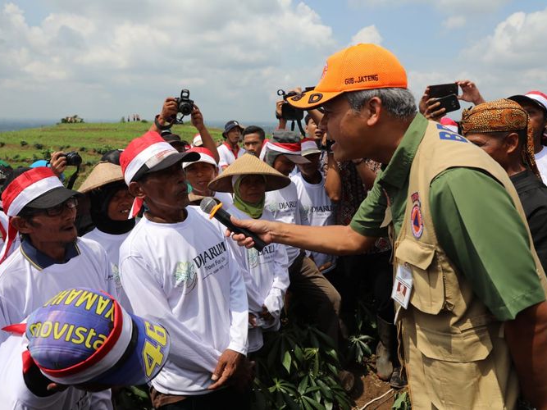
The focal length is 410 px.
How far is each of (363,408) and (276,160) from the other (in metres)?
2.79

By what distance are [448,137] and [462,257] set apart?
0.55 meters

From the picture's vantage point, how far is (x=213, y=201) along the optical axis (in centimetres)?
257

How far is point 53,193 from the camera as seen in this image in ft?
8.28

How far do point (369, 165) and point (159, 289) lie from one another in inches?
114

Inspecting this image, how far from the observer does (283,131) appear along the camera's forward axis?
17.1 feet

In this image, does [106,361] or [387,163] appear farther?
[387,163]

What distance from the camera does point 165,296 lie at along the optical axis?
8.19 feet

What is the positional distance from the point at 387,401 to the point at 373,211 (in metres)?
2.64

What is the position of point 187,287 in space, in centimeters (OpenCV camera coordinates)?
(-53, 51, 252)

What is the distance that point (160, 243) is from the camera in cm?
252

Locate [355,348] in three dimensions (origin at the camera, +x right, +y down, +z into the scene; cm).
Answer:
(93, 164, 469)

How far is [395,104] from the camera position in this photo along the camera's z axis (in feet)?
6.15

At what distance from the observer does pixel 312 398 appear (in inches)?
146

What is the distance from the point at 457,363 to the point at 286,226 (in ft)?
4.16

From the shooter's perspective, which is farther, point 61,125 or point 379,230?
point 61,125

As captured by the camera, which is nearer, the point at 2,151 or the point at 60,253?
the point at 60,253

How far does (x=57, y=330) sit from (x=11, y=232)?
157cm

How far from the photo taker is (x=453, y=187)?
1.55 metres

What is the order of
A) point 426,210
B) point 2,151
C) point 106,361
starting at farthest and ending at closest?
point 2,151
point 426,210
point 106,361

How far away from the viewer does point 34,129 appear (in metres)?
38.7

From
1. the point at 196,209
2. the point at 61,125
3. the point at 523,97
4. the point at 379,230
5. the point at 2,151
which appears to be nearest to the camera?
the point at 379,230

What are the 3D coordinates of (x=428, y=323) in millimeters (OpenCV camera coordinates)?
(672, 515, 1794)
